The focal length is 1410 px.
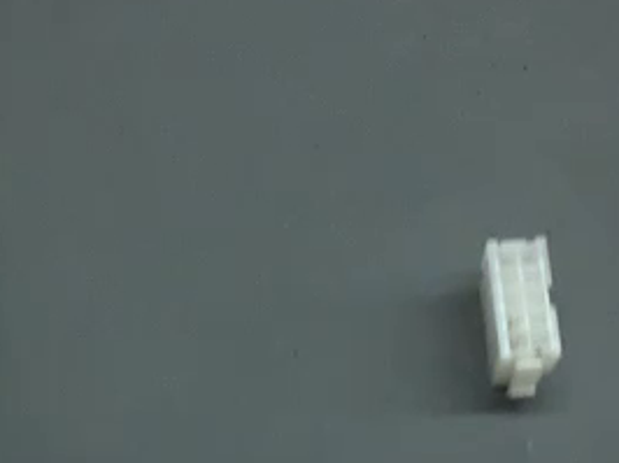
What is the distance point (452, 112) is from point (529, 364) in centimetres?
6.8

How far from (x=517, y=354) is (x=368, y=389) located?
0.036 meters

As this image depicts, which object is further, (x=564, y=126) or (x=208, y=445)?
(x=564, y=126)

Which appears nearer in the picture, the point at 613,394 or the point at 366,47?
the point at 613,394

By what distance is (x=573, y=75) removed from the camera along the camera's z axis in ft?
1.049

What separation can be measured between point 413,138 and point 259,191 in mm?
36

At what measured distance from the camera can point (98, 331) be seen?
299mm

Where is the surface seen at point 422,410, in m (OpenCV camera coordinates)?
(0.023, 0.037, 0.292)

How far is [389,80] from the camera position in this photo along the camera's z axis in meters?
0.320

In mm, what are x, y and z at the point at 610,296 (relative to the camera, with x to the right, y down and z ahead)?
(64, 14, 301)

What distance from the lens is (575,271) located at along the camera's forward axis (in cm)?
30.3

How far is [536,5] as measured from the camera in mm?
326

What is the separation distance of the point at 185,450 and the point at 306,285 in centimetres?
4.4

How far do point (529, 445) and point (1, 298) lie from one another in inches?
4.56

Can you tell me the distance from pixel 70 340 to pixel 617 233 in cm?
11.9

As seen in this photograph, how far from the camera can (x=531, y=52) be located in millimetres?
322

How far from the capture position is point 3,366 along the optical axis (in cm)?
29.6

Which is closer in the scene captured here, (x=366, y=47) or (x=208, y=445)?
(x=208, y=445)

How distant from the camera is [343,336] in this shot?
0.978 ft

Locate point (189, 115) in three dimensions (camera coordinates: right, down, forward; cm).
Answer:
(-2.7, -2.6, 31.7)

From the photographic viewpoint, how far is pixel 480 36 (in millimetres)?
323
